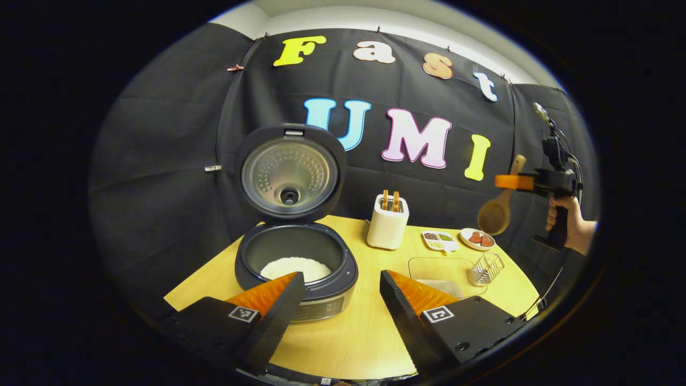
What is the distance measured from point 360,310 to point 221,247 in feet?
2.972

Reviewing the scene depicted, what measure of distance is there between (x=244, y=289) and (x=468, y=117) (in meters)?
1.144

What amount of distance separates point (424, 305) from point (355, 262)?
0.227 meters

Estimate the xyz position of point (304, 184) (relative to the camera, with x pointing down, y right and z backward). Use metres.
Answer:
(-0.028, -0.082, -0.362)

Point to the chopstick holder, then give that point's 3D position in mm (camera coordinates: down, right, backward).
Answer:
(388,227), at (116, 149, -532)

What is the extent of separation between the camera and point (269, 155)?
0.295 metres

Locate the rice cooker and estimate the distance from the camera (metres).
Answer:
(296, 251), 0.398 metres

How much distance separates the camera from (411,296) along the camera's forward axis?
0.090 metres

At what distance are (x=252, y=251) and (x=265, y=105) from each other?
811 mm

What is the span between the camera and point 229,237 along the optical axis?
2.729ft

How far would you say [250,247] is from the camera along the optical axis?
0.288m

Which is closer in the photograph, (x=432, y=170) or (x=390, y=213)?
(x=390, y=213)

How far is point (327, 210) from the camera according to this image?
40.7 centimetres

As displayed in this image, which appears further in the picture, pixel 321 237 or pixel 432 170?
pixel 432 170

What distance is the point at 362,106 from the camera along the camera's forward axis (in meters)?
0.705

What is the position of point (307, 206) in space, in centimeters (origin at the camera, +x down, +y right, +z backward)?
(2.7, -8.2, -38.9)

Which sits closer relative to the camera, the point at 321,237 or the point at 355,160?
the point at 321,237

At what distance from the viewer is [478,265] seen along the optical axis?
0.376 m

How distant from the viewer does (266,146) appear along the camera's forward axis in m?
0.275
